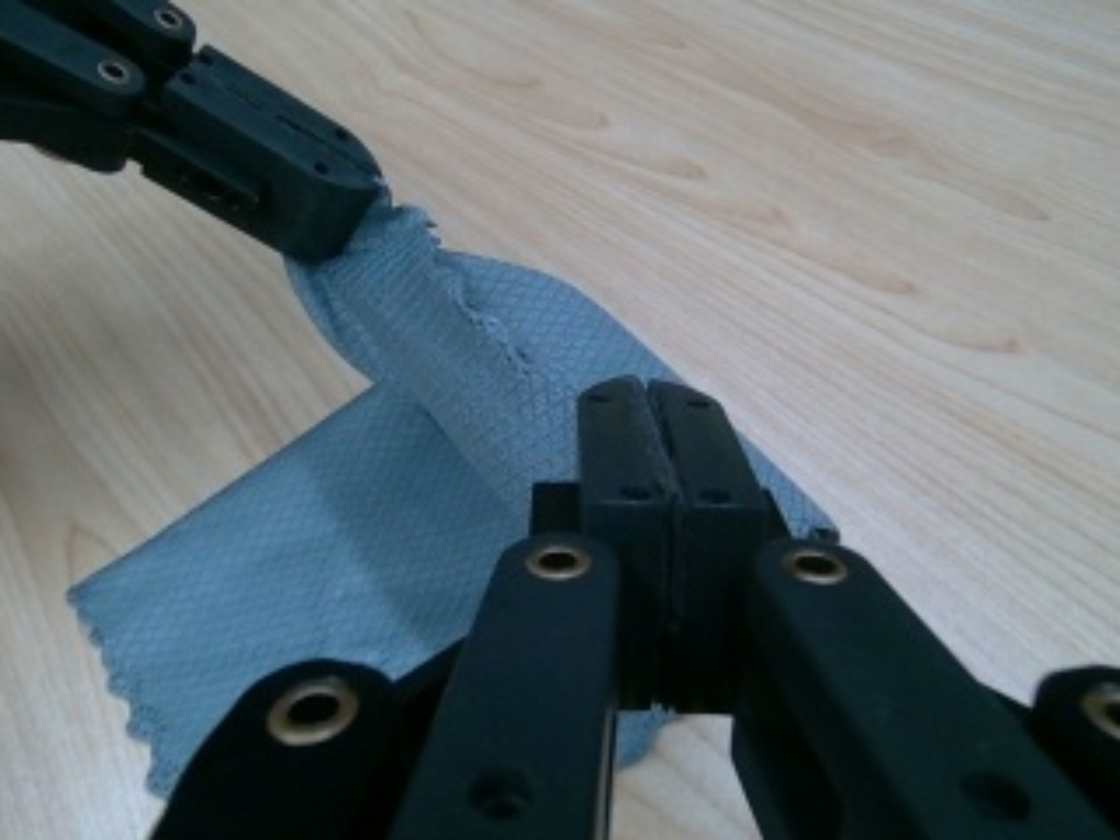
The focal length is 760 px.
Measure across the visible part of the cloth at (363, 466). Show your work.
Real size: about 13.2 cm
Opposite edges: (144, 738), (522, 270)
Apparent size = sqrt((522 - 144)^2 + (738 - 270)^2) = 602 px
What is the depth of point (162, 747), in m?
0.16
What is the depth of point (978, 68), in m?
0.30
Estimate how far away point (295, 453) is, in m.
0.20
